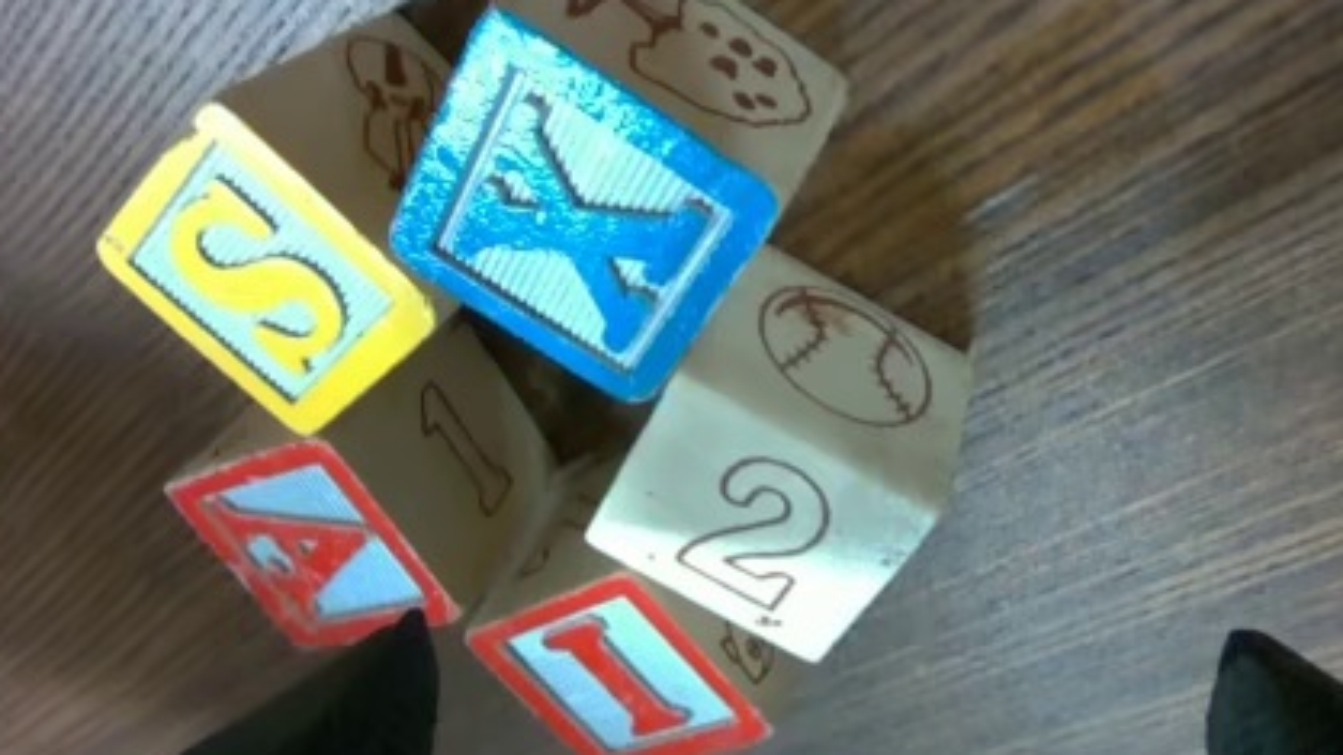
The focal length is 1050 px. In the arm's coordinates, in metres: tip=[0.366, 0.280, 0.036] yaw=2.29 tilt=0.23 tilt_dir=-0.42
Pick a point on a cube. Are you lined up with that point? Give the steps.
Cube: pixel (772, 509)
Spot straight below the gripper: (853, 559)
Error right in the picture ≈ -0.009 m
Error up in the picture ≈ 0.005 m
Picture right, in the arm's axes = (cos(yaw), sin(yaw)) = (cos(2.29), sin(2.29)) = (-0.659, 0.752)
Picture up, in the arm's axes = (-sin(yaw), cos(yaw)) = (-0.752, -0.659)
Move = error right × picture right + error up × picture up = -0.009 × (-0.659, 0.752) + 0.005 × (-0.752, -0.659) = (0.002, -0.010) m
Goal = tip + move = (0.366, 0.280) + (0.002, -0.010) = (0.368, 0.270) m
Length of the move = √(0.002² + (-0.010)²) = 0.010 m
Lined up (within 0.02 m)? 0.010 < 0.02, so yes
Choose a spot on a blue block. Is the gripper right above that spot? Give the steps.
Blue block: pixel (586, 223)
Spot straight below the gripper: (853, 559)
Error right in the picture ≈ -0.025 m
Error up in the picture ≈ 0.037 m
Picture right, in the arm's axes = (cos(yaw), sin(yaw)) = (cos(2.29), sin(2.29)) = (-0.659, 0.752)
Picture up, in the arm's axes = (-sin(yaw), cos(yaw)) = (-0.752, -0.659)
Move = error right × picture right + error up × picture up = -0.025 × (-0.659, 0.752) + 0.037 × (-0.752, -0.659) = (-0.011, -0.043) m
Goal = tip + move = (0.366, 0.280) + (-0.011, -0.043) = (0.355, 0.237) m
Length of the move = √((-0.011)² + (-0.043)²) = 0.044 m
Lined up (within 0.02 m)? 0.044 ≥ 0.02, so no
